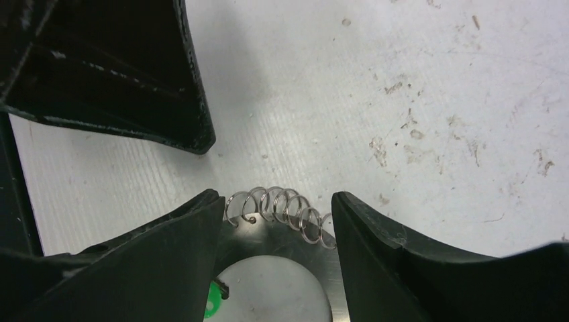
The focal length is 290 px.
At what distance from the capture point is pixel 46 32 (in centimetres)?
8.2

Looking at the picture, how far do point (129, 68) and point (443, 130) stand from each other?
0.687ft

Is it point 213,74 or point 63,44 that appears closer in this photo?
point 63,44

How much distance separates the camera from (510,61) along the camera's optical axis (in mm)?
233

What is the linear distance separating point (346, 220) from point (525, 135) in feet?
0.661

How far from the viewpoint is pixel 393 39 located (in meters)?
0.224

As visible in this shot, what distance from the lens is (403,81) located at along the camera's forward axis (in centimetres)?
21.9

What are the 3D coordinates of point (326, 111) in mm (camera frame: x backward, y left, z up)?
(-209, -31, 35)

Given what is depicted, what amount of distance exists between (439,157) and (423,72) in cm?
6.6

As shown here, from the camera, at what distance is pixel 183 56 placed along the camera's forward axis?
10.5 centimetres

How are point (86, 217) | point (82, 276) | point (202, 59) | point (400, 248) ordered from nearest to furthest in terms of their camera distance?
point (82, 276) → point (400, 248) → point (86, 217) → point (202, 59)

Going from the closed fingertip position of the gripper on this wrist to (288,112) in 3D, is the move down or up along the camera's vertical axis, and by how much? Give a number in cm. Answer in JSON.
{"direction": "up", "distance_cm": 5.2}

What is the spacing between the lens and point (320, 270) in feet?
0.625

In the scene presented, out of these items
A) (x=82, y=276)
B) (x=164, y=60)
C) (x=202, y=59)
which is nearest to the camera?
(x=82, y=276)

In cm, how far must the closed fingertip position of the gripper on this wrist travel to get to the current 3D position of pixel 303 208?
5.2

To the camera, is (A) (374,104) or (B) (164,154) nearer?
(B) (164,154)

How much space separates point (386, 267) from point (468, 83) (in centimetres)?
21.3

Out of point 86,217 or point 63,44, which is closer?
point 63,44

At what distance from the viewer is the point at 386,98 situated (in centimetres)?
21.5

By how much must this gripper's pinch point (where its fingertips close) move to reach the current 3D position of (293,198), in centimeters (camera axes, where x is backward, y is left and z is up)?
(-4.7, -1.0, -0.7)

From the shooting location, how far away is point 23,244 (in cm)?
17.4

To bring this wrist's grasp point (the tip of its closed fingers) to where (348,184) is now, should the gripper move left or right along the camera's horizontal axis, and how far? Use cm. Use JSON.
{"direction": "right", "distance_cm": 4.9}

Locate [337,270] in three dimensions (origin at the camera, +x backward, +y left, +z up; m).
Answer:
(-0.191, -0.036, -0.072)

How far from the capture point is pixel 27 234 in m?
0.176

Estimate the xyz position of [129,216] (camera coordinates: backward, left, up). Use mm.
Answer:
(-183, 97, -35)

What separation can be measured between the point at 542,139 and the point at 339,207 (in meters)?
0.207
